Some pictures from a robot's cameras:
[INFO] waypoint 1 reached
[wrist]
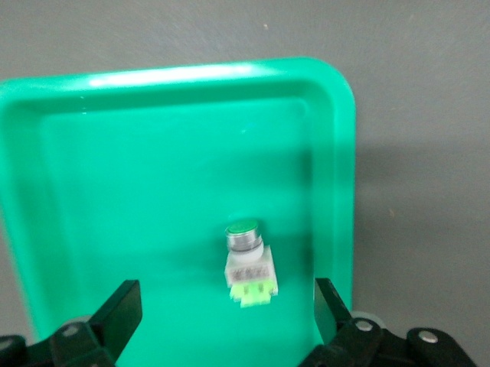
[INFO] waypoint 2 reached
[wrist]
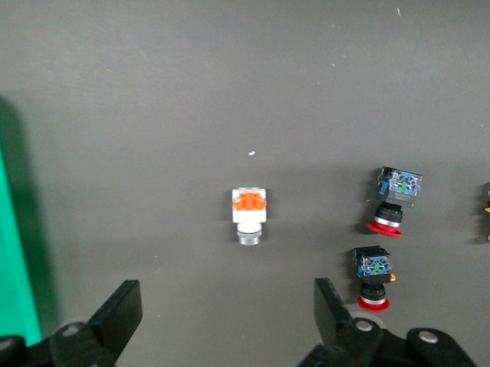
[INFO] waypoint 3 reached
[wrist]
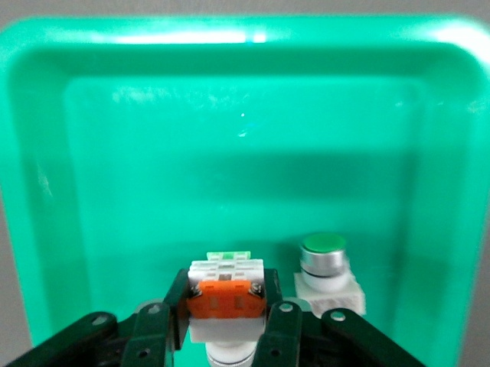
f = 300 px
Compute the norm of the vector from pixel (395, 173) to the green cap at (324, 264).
70 millimeters

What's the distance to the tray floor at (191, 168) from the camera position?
183 millimeters

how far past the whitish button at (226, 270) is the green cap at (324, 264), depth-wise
24 millimeters

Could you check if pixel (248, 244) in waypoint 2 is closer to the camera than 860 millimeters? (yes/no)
yes

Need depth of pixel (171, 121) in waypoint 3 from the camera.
177 millimeters

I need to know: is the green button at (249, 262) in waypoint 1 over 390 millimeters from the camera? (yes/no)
no

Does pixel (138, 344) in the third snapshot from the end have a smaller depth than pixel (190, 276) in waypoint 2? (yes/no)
yes

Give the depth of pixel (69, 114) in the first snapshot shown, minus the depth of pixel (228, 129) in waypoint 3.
55 millimeters

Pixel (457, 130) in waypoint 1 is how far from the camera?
229 millimeters

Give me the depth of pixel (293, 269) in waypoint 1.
262 millimeters

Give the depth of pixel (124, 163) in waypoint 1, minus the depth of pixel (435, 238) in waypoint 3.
72 millimeters

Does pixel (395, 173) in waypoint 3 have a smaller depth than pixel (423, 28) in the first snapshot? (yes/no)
yes

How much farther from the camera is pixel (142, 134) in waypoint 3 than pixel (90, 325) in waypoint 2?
67 millimeters

